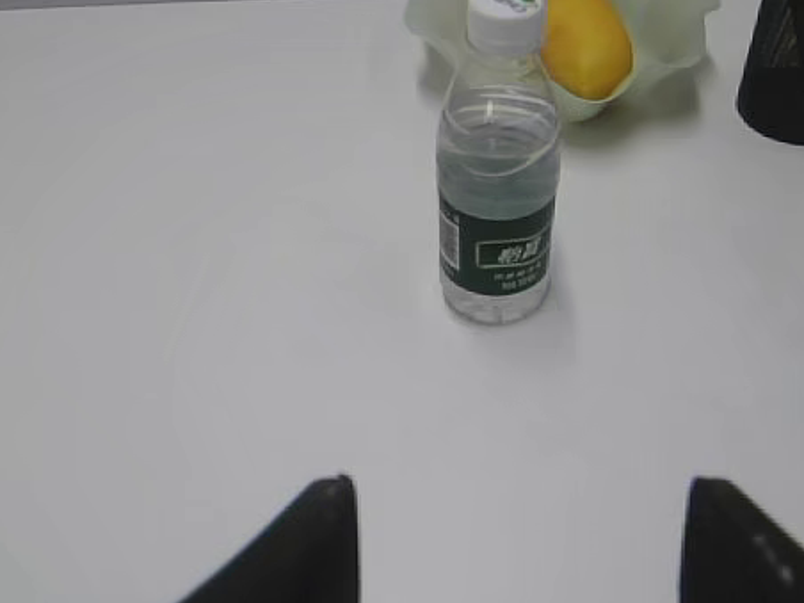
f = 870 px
Q1. What lateral offset do the fingertips have to make up to be aligned with the bottle?
A1. 0.6 cm to the left

Q2. Ignoring left-right and up-down, how far ahead of the fingers along the gripper's axis is the bottle?
A2. 28.3 cm

